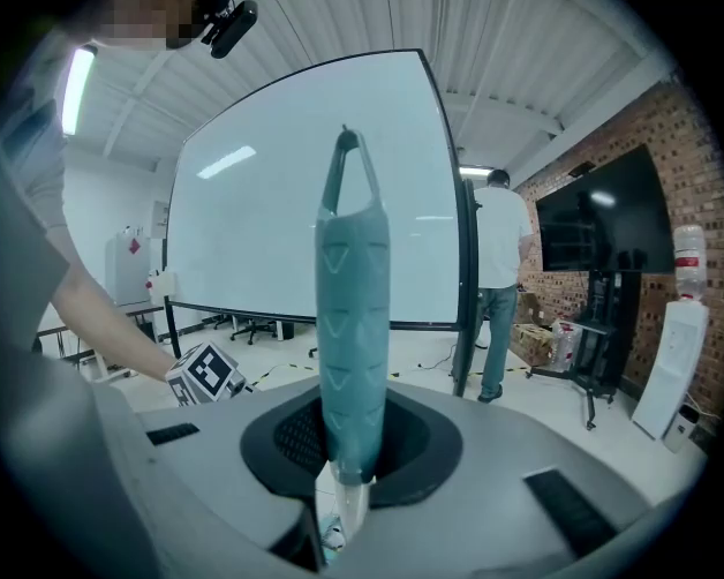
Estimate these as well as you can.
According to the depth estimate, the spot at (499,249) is 97.1 cm from the camera.
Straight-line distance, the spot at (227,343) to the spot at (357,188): 267.2 cm.
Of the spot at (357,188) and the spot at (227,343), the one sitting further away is the spot at (227,343).
